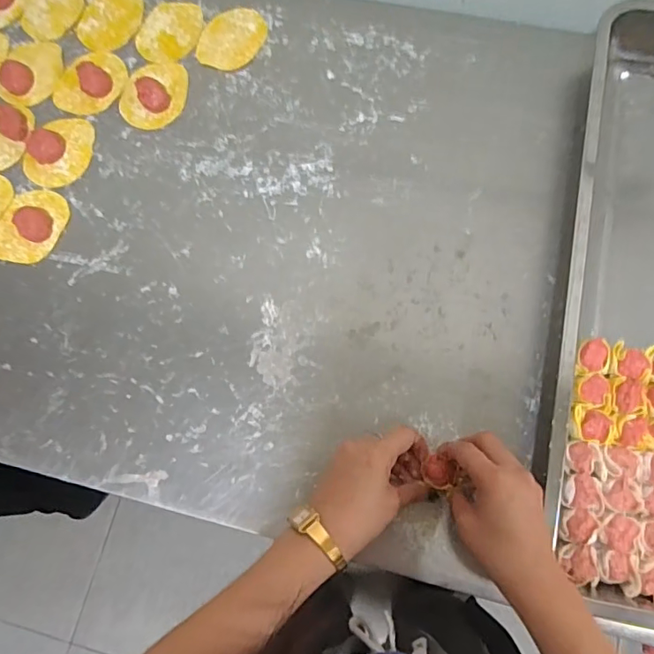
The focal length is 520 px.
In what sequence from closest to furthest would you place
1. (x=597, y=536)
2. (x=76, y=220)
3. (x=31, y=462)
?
1. (x=597, y=536)
2. (x=31, y=462)
3. (x=76, y=220)

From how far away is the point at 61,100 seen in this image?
2.022 feet

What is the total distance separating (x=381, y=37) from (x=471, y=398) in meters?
0.423

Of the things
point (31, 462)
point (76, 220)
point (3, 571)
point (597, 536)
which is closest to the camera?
point (597, 536)

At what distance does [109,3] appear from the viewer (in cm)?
64.8

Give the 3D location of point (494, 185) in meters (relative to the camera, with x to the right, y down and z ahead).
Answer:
(0.177, -0.147, 0.549)

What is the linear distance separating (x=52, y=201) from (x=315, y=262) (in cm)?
29.5

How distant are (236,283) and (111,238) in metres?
0.148

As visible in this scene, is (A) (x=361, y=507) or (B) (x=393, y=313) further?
(B) (x=393, y=313)

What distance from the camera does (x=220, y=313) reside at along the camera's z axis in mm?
531

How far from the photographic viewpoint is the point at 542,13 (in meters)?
0.603

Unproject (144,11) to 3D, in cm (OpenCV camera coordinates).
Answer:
(-21.5, -37.1, 64.1)

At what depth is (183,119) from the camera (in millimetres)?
600

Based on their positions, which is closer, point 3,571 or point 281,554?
point 281,554

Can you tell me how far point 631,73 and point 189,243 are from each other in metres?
0.513

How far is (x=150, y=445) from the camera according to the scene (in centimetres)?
49.8

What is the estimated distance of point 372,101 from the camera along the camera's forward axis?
0.587 metres

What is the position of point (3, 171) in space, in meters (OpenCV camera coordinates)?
(-0.355, -0.169, 0.592)

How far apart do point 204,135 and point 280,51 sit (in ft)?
0.448

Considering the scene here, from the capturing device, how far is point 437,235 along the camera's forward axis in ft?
1.754

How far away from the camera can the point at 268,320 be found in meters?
0.525

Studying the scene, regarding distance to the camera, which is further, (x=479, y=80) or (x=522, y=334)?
(x=479, y=80)

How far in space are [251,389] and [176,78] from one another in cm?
37.4
